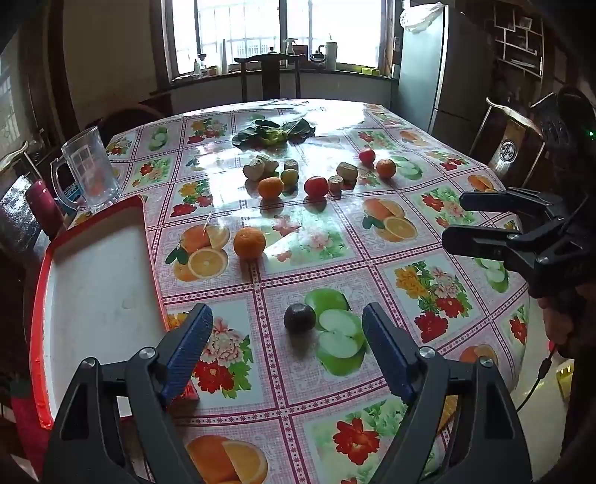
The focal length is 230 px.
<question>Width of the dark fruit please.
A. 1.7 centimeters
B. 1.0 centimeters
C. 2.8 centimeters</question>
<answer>C</answer>
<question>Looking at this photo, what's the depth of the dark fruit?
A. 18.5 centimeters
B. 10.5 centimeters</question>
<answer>A</answer>
